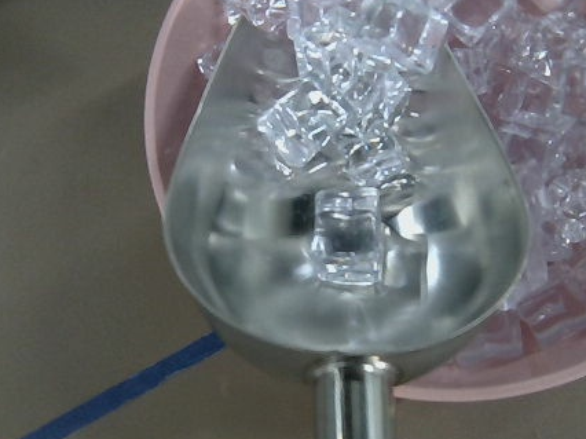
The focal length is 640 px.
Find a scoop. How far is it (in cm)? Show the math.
Pixel: (237, 230)
Edges: (168, 250), (455, 350)
Apparent size = √((455 − 168)² + (350 − 250)²) = 304 px
Physical size ≈ 7.6 cm
Distance from the camera = focal length × physical size ÷ apparent size = 640 × 7.6 ÷ 304 = 16.0 cm
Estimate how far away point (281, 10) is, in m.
0.217
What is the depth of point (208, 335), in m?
0.288
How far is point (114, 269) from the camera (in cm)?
30.2
